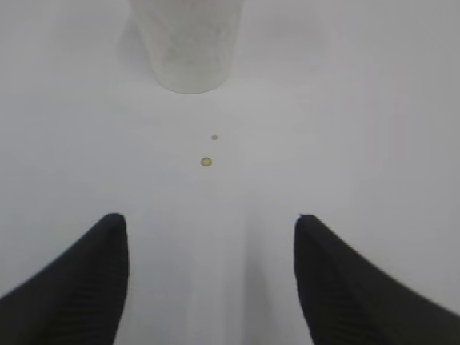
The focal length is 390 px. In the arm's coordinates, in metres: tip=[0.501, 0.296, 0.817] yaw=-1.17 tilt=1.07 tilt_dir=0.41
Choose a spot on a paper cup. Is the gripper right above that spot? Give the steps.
Paper cup: pixel (186, 26)
Spot straight below the gripper: (211, 309)
Offset right in the picture ≈ -0.012 m
Offset up in the picture ≈ 0.125 m
Picture right, in the arm's axes = (cos(yaw), sin(yaw)) = (cos(-1.17), sin(-1.17)) = (0.390, -0.921)
Picture up, in the arm's axes = (-sin(yaw), cos(yaw)) = (0.921, 0.390)
Move = offset right × picture right + offset up × picture up = -0.012 × (0.390, -0.921) + 0.125 × (0.921, 0.390) = (0.110, 0.060) m
Goal = tip + move = (0.501, 0.296) + (0.110, 0.060) = (0.611, 0.356) m
Length of the move = √(0.110² + 0.060²) = 0.125 m
Lined up (within 0.02 m)? 0.125 ≥ 0.02, so no
